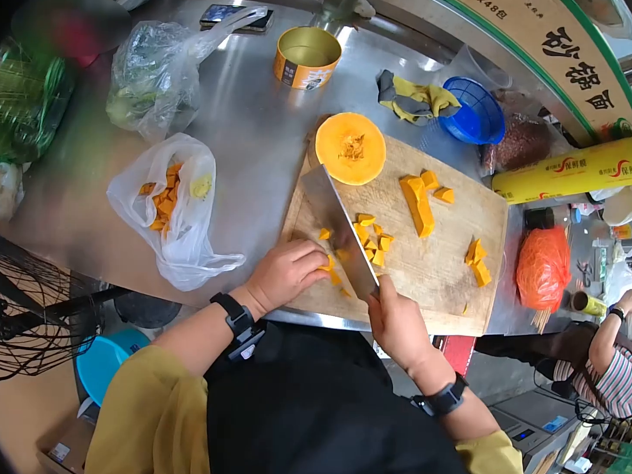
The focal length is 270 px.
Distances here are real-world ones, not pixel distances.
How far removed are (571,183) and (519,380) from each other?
251.8 centimetres

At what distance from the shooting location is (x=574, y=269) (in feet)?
2.310

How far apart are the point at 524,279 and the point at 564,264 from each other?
15.8cm

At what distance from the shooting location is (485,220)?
1.658 feet

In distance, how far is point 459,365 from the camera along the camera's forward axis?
3.601 feet

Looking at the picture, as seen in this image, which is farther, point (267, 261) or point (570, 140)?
point (570, 140)

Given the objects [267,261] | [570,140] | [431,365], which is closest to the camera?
[431,365]

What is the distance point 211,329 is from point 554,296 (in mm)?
786

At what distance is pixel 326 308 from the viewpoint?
1.361 feet

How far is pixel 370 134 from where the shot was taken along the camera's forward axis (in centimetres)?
40.2

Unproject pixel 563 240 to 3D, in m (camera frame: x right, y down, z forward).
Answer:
(0.683, 0.002, 0.504)

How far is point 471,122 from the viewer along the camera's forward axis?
1.711 feet

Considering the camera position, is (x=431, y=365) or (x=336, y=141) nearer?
(x=431, y=365)

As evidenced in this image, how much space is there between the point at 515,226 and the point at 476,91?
0.381 m

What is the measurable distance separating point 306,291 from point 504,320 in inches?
20.90

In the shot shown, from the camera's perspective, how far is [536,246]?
520mm

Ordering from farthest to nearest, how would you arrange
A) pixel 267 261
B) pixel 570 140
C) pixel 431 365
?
pixel 570 140
pixel 267 261
pixel 431 365

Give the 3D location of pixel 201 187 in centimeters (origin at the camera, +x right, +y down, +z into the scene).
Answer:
(-15.9, -6.8, 34.2)

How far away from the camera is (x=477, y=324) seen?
0.488 metres

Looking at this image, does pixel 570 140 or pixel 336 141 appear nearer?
pixel 336 141

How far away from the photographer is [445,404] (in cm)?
25.4

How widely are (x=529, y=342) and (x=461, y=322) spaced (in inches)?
25.40

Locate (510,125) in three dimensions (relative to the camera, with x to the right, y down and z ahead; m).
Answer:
(0.460, -0.282, 0.477)
